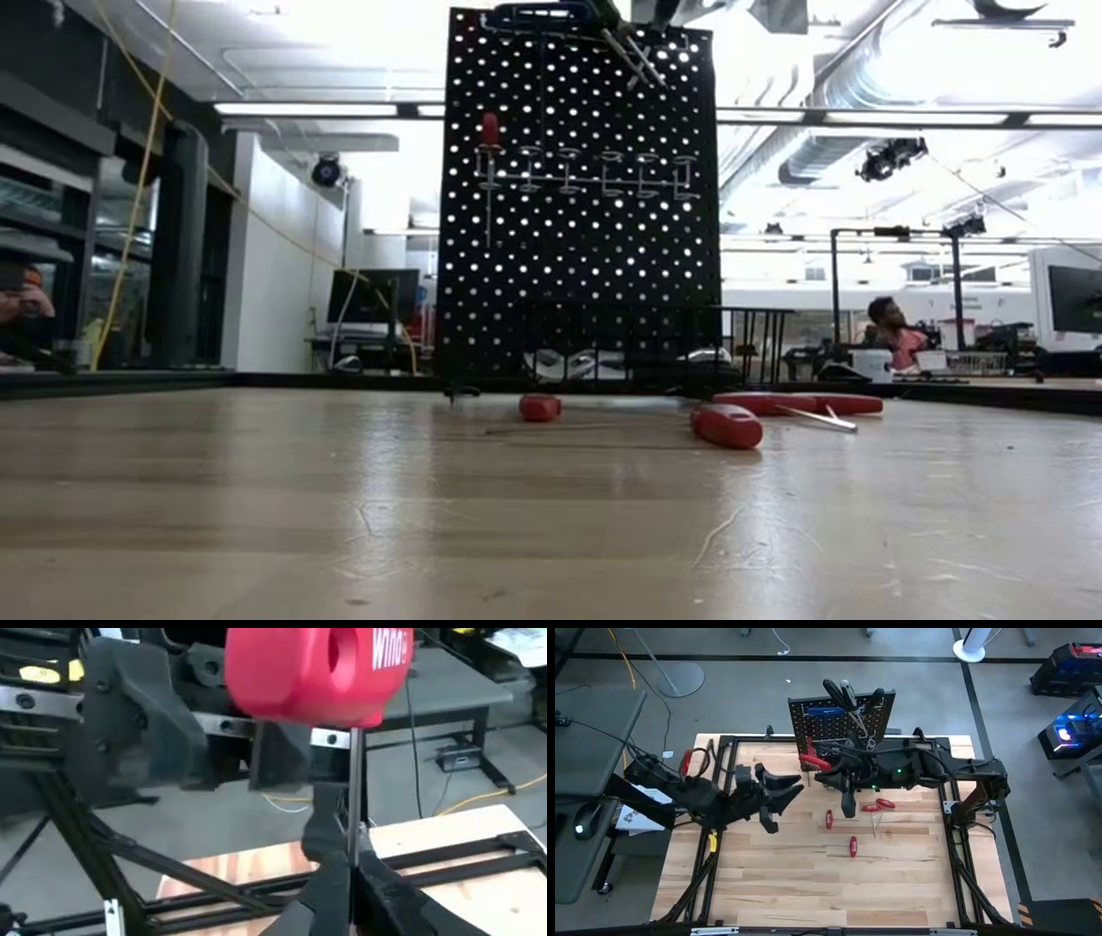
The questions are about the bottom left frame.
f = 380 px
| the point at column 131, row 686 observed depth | 15.2 centimetres. |
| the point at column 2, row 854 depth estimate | 251.9 centimetres. |
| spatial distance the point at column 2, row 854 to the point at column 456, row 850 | 276.6 centimetres. |
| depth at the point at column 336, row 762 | 21.9 centimetres. |
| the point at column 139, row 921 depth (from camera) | 66.6 centimetres. |
